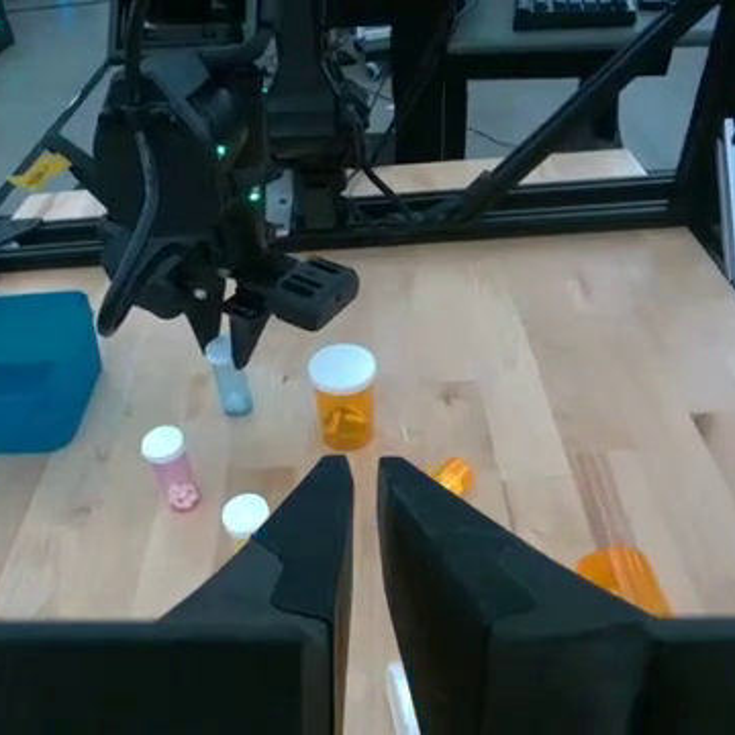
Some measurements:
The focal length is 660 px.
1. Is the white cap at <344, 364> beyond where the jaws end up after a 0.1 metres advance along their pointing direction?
Yep.
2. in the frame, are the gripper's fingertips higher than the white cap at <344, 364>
Nope.
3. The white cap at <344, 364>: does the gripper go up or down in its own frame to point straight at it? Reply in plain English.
In the gripper's own frame, the vertical direction toward the white cap at <344, 364> is down.
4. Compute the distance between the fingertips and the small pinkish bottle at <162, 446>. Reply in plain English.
The small pinkish bottle at <162, 446> is 0.321 metres away.
